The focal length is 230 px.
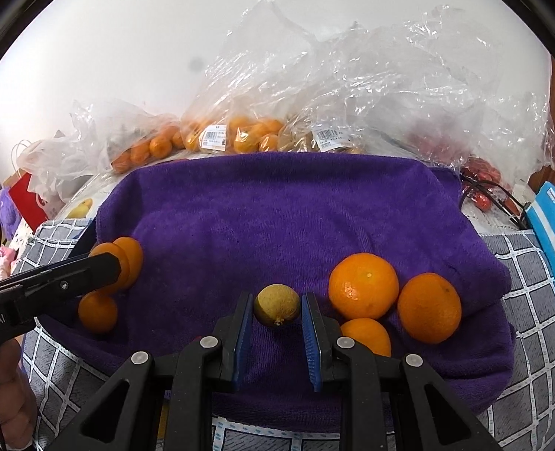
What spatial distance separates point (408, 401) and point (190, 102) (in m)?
0.46

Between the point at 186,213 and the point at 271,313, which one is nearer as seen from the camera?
the point at 271,313

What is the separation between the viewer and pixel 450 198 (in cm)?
14.5

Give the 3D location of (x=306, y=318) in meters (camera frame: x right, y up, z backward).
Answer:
(0.013, -0.041, -0.096)

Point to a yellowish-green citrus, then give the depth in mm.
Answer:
[277,305], 108 mm

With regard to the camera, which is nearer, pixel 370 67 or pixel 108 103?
pixel 370 67

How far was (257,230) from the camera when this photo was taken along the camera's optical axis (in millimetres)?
185

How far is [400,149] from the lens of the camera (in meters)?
0.23

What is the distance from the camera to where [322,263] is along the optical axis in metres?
0.15

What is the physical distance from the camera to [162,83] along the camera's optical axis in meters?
0.34

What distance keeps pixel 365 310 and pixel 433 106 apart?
20.6 cm

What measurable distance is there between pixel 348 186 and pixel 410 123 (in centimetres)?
10.3

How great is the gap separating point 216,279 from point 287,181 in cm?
11.9

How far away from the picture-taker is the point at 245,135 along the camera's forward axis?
0.27m

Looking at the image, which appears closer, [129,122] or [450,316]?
[450,316]

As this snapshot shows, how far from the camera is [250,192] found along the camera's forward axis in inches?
8.74

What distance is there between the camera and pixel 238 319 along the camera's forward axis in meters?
0.09

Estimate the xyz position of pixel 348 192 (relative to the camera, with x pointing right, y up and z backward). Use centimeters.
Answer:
(6.5, 3.1, -20.5)
